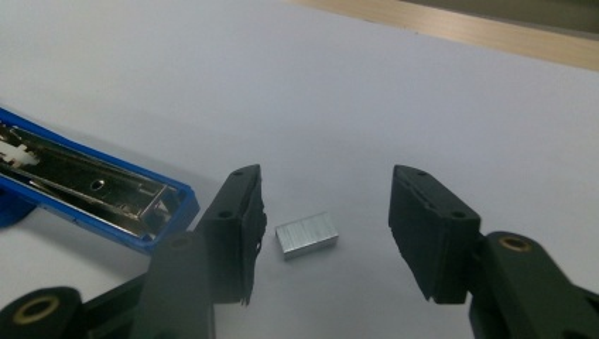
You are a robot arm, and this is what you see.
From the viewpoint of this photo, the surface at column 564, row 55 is 26.3 cm away.
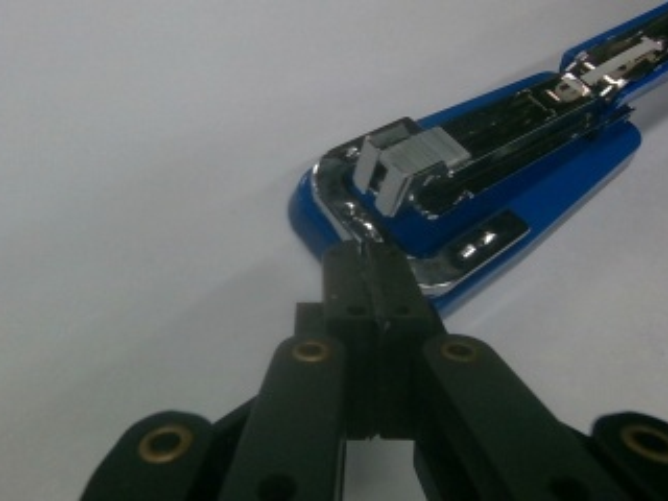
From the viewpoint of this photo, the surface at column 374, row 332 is 7.5 cm away.
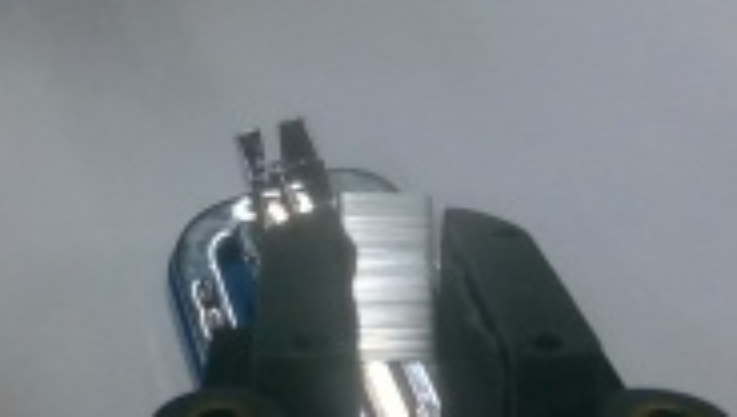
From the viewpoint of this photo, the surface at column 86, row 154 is 22.5 cm away.
